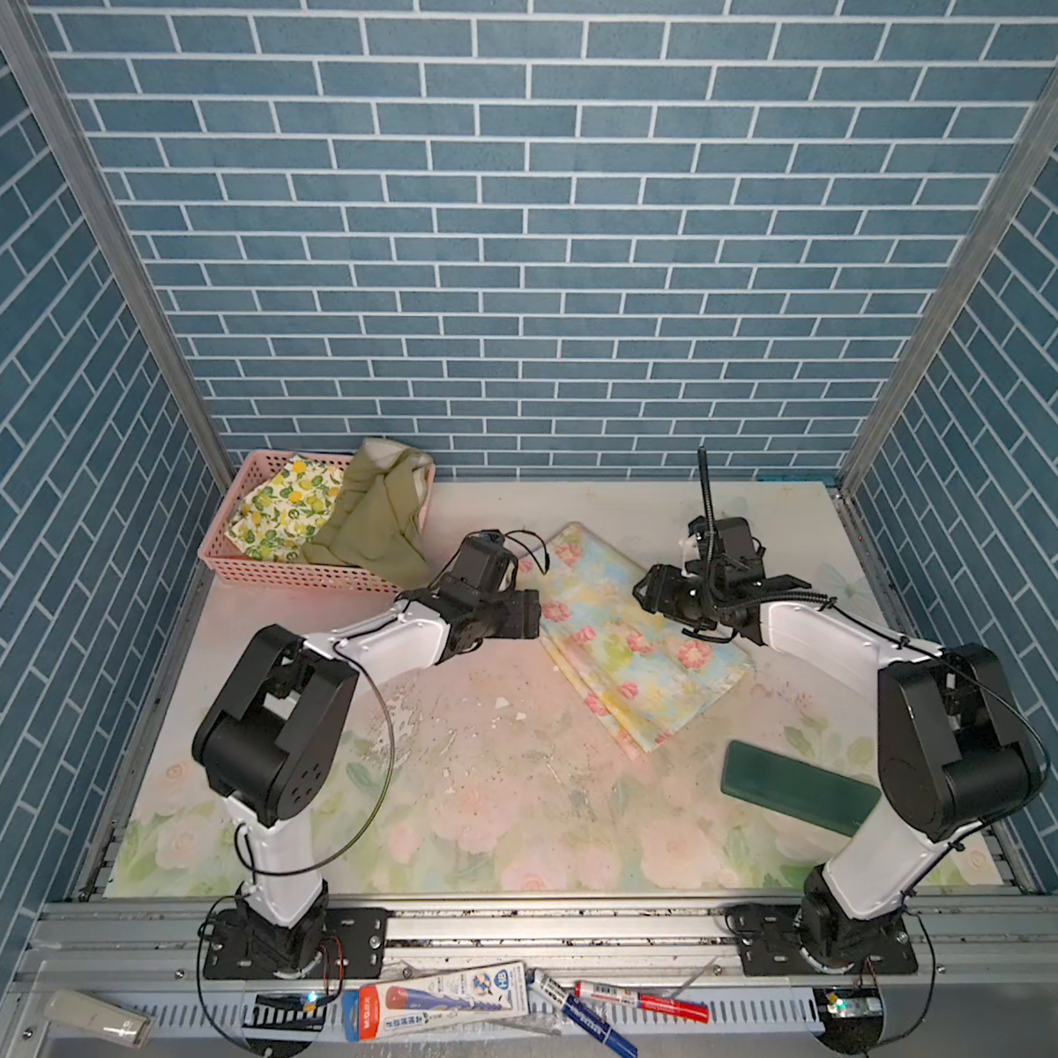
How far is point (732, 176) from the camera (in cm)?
85.6
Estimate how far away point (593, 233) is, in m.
0.915
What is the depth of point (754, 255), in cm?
93.8
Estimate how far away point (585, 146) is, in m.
0.827
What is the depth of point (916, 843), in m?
0.524
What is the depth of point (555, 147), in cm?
82.8
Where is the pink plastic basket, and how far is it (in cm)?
(325, 519), 114.7 cm
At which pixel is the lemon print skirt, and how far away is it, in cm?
(268, 510), 114.5 cm
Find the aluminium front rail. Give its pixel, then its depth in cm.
(1020, 981), 77.5 cm
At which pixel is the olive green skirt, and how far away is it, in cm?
(376, 519), 107.5 cm
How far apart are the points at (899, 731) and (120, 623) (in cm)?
96.8
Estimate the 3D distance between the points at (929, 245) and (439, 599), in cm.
86.3
